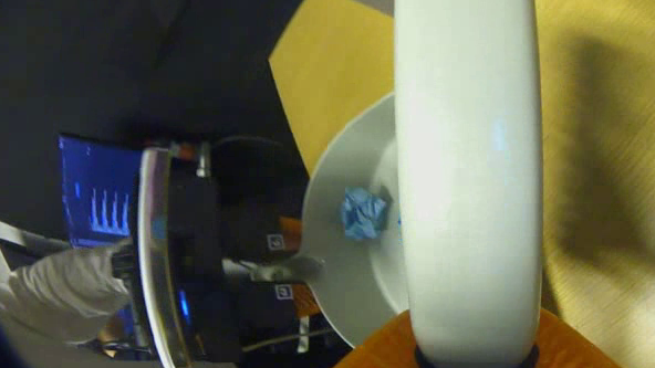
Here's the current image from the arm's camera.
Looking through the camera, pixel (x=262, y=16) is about 0.913 m away.
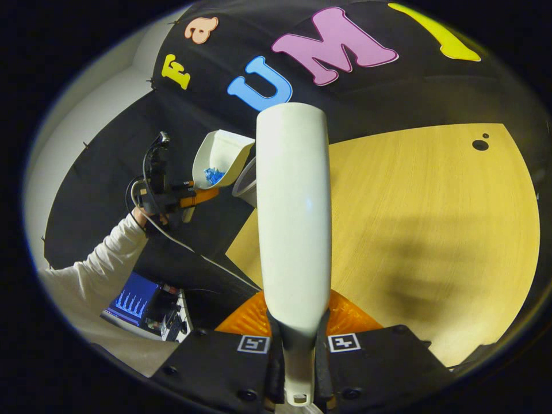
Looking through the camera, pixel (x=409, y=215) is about 0.355 m away.
